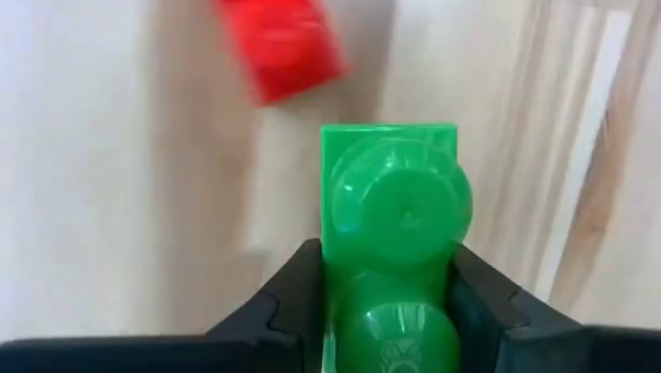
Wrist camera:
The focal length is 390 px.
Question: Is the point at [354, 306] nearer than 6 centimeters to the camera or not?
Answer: no

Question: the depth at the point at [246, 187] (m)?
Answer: 0.153 meters

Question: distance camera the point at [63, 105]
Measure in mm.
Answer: 146 millimeters

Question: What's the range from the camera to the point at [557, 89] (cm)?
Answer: 14.7 centimeters

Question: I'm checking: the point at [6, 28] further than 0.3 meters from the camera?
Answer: no

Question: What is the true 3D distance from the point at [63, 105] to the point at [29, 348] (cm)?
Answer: 13.9 centimeters

